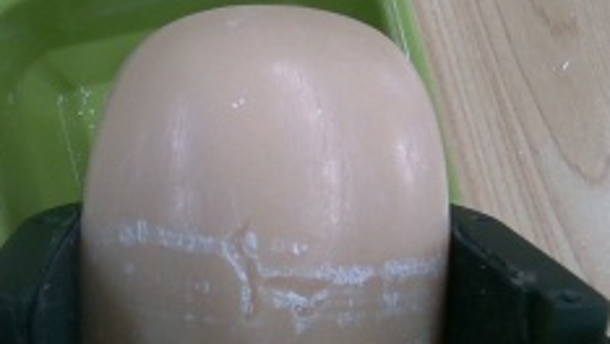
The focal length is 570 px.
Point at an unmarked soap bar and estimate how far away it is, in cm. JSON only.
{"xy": [264, 212], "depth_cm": 7.5}
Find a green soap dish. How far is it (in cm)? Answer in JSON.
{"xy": [45, 32], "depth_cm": 11.6}
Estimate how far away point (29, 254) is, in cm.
7.8
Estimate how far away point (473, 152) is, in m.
0.150
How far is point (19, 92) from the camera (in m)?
0.119
